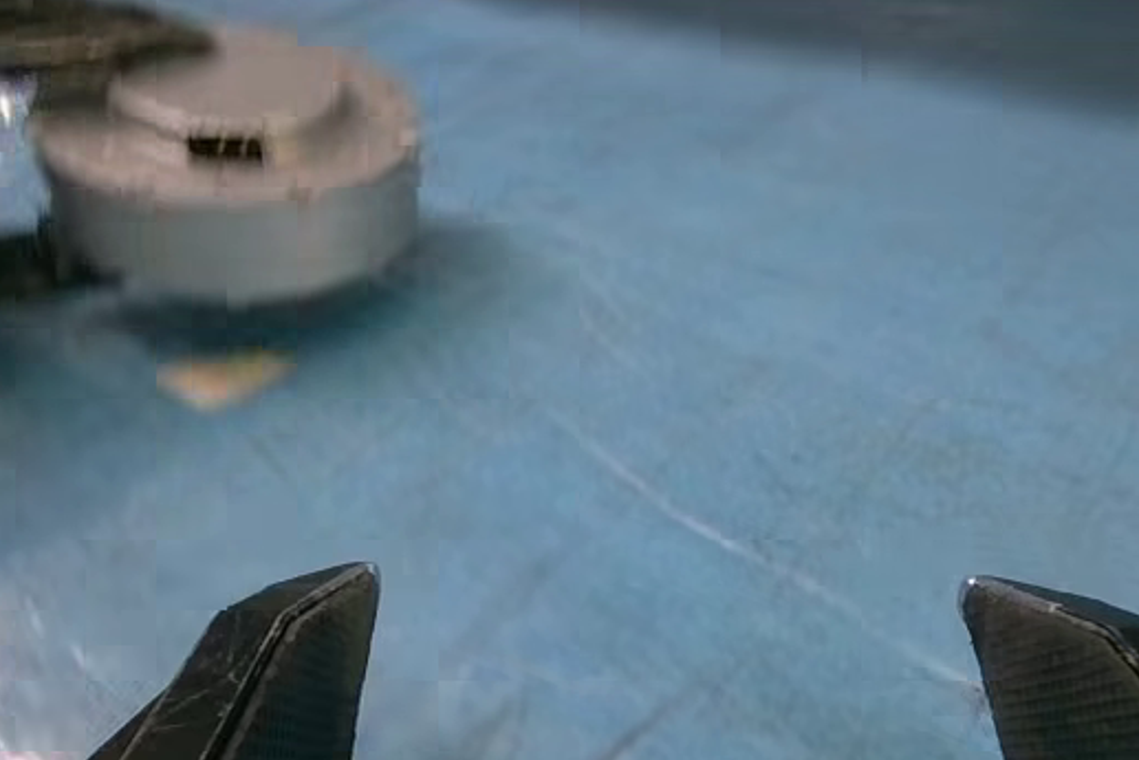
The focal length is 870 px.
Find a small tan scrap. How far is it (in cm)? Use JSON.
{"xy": [228, 375], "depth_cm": 23.2}
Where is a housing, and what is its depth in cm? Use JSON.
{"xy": [236, 166], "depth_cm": 20.5}
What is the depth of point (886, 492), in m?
0.183
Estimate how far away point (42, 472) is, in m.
0.210
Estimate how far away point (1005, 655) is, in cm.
9.3
